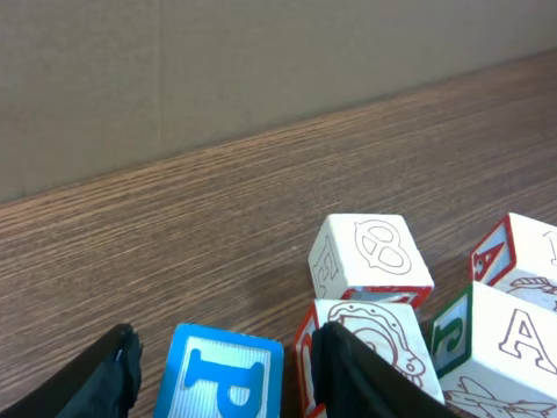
Operator: Give the along-axis distance from the fingertip plane to the cream cube @ [366, 262]. Report lengths in cm. No need to be exact.
Robot: 4 cm
Operator: Should you shift left or right to be lined up with the cream cube @ [366, 262]?
Robot: Right
